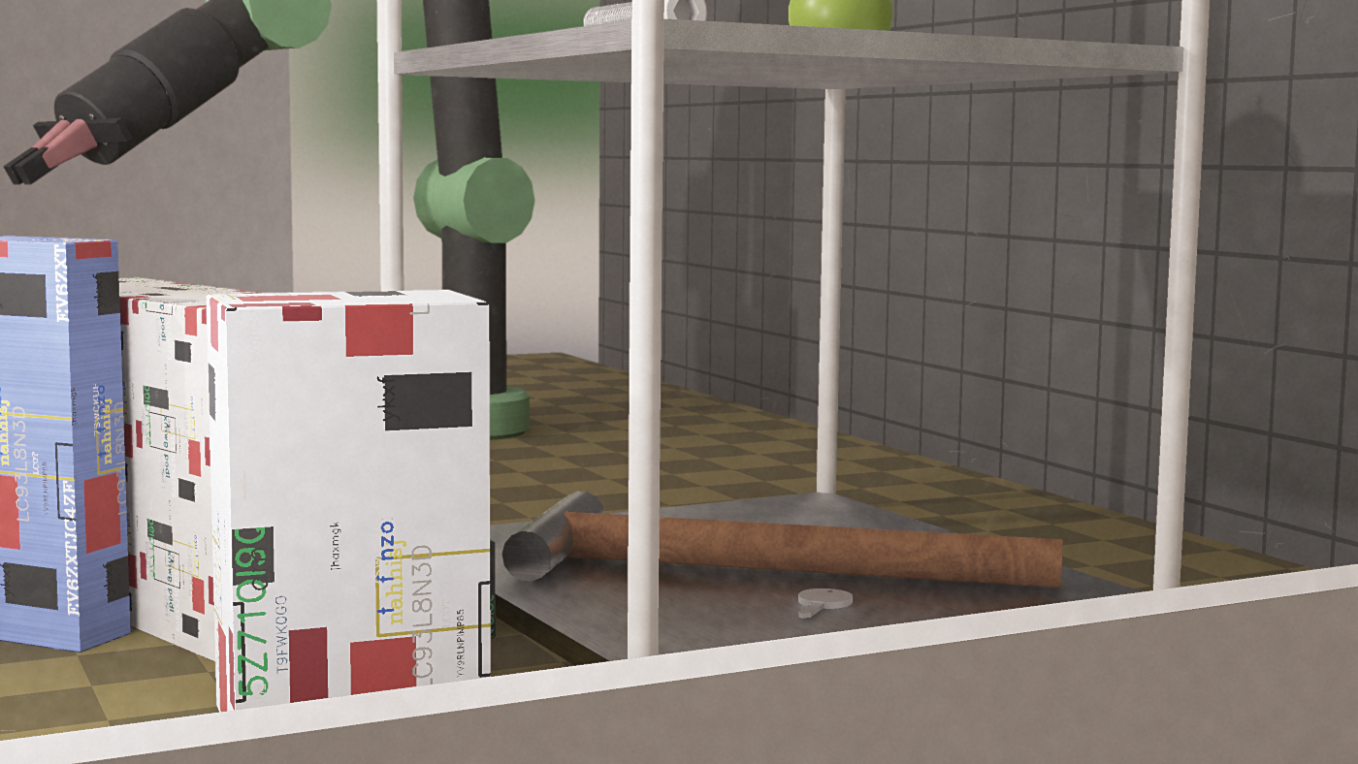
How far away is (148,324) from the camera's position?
801 millimetres

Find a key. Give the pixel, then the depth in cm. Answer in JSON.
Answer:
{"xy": [823, 600], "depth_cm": 84.7}

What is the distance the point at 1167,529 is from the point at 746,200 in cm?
89.6

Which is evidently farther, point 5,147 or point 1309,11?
point 5,147

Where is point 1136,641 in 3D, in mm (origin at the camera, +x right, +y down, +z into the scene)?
(123, 70, 461)

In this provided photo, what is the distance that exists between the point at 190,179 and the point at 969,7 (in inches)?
192.37

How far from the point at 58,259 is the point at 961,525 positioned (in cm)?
58.0

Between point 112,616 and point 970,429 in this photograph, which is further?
point 970,429

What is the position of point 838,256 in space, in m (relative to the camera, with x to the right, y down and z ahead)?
(0.104, -0.082, 1.115)

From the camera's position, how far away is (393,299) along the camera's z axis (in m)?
0.688

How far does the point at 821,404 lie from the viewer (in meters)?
1.129

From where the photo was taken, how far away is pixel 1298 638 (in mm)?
487

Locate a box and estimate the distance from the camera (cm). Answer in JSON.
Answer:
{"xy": [348, 493], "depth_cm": 66.8}

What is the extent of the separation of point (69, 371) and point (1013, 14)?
0.796 metres

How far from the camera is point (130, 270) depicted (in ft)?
18.352

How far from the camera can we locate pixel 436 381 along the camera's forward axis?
0.675 meters

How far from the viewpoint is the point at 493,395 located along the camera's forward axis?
55.48 inches

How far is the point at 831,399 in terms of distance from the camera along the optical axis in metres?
1.126

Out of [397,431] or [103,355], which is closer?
[397,431]
